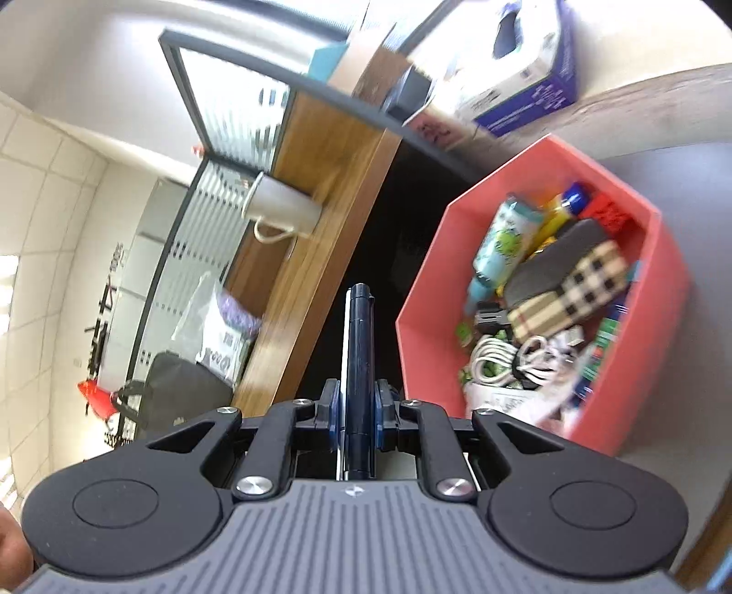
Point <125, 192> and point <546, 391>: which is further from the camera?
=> point <125, 192>
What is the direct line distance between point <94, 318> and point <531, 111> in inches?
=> 145
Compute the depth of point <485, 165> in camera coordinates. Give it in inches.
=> 18
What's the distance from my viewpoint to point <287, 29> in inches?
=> 52
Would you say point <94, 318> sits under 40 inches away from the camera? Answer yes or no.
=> No
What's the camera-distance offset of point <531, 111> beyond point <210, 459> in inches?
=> 8
